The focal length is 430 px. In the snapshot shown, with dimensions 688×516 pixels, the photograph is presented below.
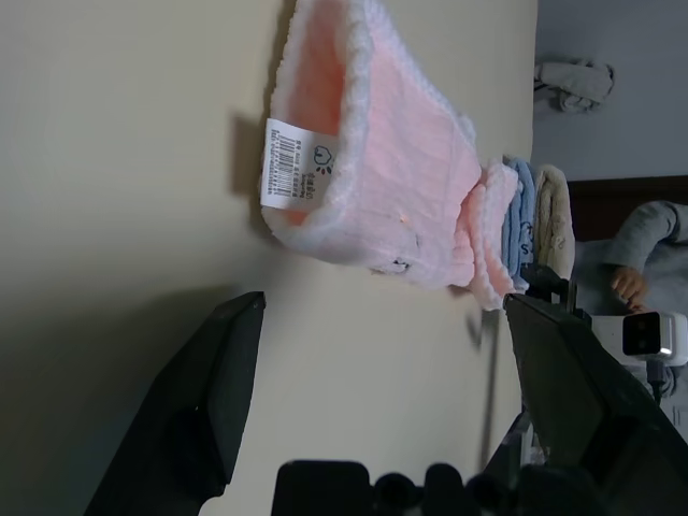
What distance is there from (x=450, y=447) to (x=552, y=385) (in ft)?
1.025

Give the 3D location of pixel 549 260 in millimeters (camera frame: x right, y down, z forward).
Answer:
(271, -3, 560)

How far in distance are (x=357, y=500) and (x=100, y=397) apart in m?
0.066

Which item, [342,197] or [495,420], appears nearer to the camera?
[342,197]

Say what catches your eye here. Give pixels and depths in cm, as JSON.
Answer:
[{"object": "white label", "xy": [298, 166], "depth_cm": 14.0}]

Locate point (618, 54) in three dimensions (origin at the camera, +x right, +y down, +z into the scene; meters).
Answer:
(1.333, -1.014, 2.050)

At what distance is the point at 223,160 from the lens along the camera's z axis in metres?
0.123

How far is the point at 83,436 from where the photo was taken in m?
0.090

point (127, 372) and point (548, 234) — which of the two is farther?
point (548, 234)

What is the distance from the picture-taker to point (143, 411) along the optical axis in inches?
2.91

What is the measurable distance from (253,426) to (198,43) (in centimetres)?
11.6

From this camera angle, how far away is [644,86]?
6.628 feet

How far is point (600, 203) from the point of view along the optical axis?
2148 mm

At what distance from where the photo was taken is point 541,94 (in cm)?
222.0

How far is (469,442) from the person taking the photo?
0.436 m

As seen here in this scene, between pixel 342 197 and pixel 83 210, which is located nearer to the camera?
pixel 83 210

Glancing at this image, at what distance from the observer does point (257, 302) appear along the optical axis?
11.7 cm

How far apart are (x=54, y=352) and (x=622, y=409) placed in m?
0.107
